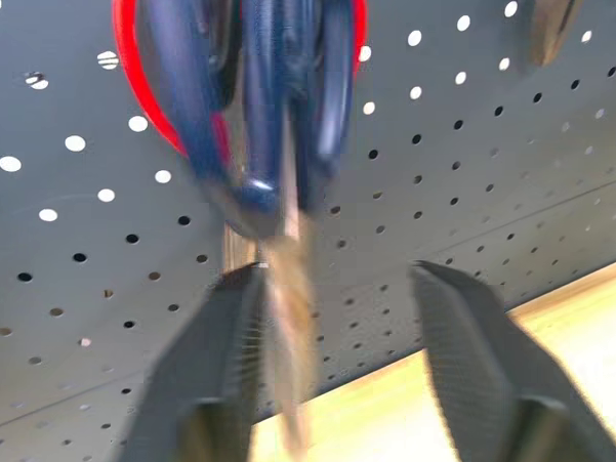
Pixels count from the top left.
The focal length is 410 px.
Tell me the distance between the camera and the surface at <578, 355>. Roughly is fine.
30 centimetres
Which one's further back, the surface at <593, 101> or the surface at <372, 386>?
the surface at <372, 386>
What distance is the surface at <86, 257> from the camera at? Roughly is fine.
19 centimetres
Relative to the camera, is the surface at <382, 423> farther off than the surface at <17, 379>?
yes
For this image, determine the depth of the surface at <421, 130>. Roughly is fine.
20 centimetres
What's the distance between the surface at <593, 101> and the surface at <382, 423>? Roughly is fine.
24 centimetres
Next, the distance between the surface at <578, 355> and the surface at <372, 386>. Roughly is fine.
16 centimetres
